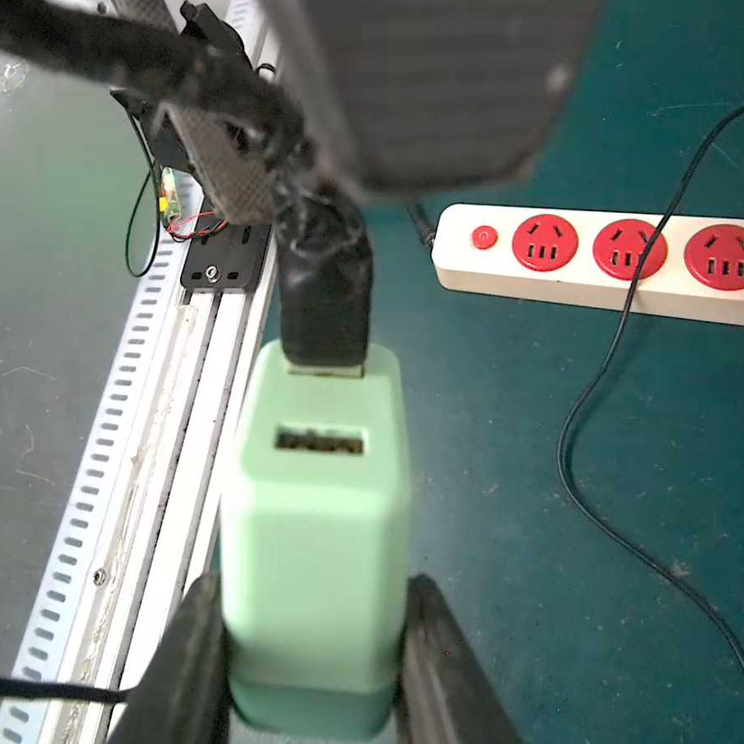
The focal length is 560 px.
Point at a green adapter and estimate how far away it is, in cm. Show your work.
Pixel: (318, 486)
Edges: (220, 536), (408, 543)
Apparent span = √((408 - 220)² + (543 - 536)²) = 188 px
Physical span ≈ 2.5 cm
Distance from the camera = focal length · physical span / apparent span = 560 · 2.5 / 188 = 7.4 cm
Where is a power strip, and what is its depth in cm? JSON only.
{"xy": [501, 251], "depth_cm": 35.6}
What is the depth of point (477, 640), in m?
0.295
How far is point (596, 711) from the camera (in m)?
0.266
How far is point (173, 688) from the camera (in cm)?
7.0
